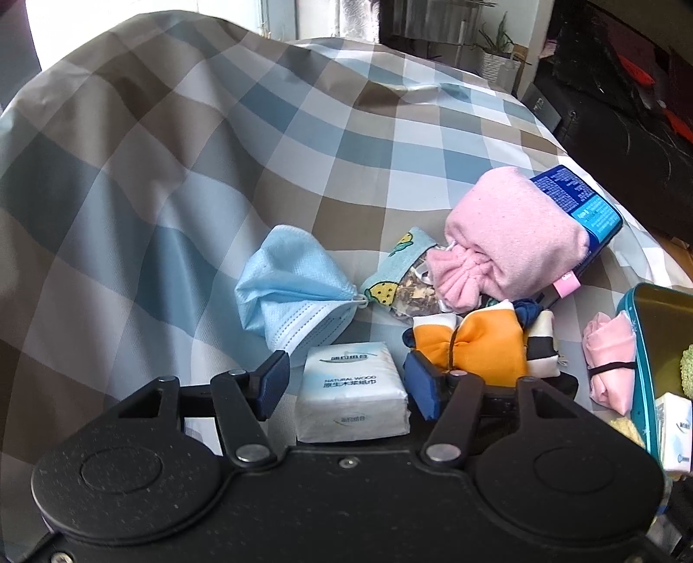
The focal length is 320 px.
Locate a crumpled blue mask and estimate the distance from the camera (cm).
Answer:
(295, 286), 15.5 cm

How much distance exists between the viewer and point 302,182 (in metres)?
0.308

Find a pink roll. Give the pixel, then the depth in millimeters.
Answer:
[611,360], 181 millimeters

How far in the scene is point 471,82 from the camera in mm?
533

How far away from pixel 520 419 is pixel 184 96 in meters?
0.319

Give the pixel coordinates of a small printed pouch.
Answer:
(396, 277)

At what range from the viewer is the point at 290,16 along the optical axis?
928 mm

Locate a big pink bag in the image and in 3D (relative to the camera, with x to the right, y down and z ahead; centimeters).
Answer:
(516, 234), at (10.1, -2.9, 17.4)

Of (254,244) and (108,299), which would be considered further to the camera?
(254,244)

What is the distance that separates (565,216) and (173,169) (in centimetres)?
28.4

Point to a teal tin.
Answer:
(646, 381)

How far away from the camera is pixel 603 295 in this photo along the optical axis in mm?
253

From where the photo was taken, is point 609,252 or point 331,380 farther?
point 609,252

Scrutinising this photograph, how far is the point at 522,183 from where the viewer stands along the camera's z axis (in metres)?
0.186

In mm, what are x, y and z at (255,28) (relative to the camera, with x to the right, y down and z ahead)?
(-381, -1039, 969)

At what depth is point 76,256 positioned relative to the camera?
14.3 cm

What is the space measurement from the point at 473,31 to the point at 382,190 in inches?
30.92

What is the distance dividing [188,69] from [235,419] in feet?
1.027

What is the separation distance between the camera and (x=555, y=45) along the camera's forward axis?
2.370 feet

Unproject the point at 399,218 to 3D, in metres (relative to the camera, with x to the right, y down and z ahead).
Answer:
(0.048, -0.060, 0.299)

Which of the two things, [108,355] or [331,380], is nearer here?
[331,380]

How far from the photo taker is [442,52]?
2.755ft

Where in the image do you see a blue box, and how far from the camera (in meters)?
[576,202], 0.242 meters
